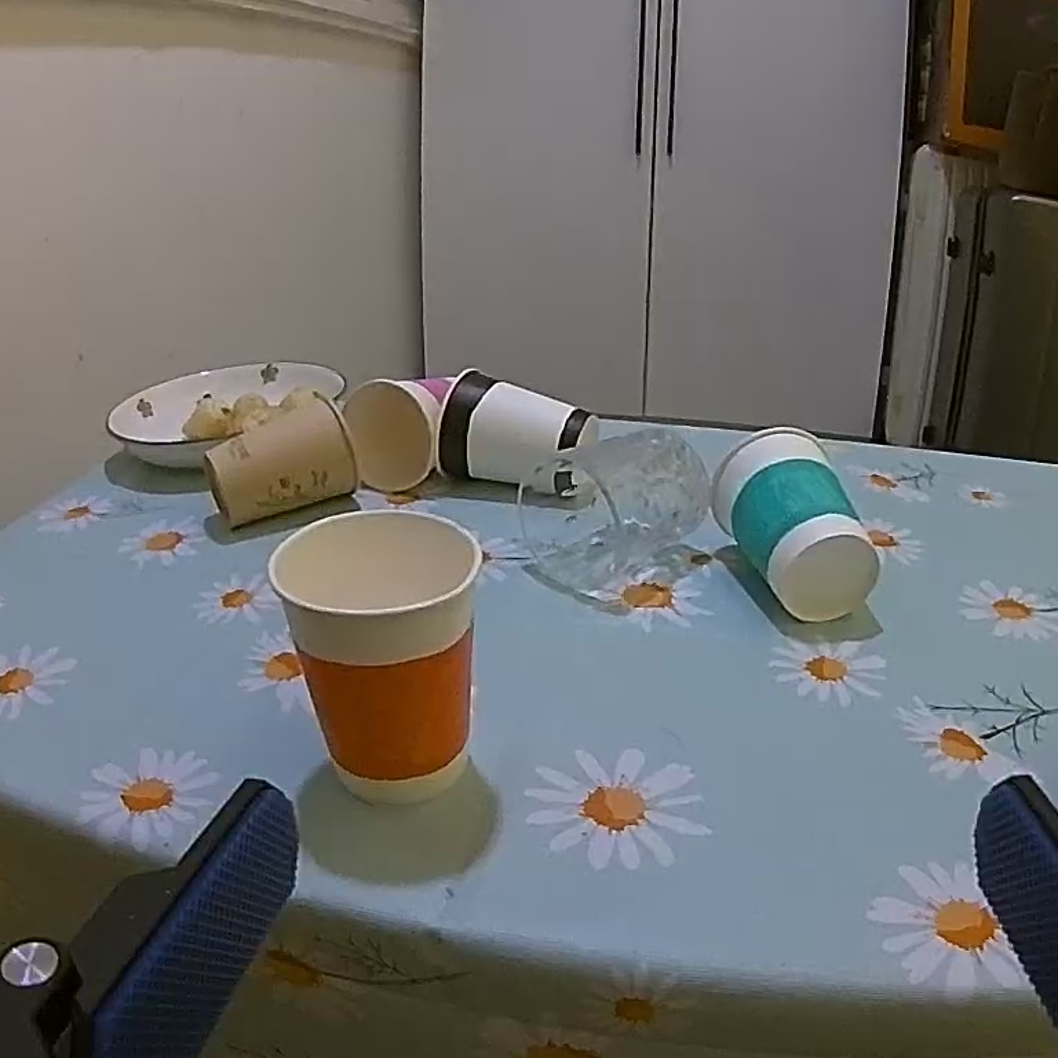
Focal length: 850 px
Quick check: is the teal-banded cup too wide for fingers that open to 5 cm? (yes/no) Yes.
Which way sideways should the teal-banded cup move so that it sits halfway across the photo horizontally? Left.
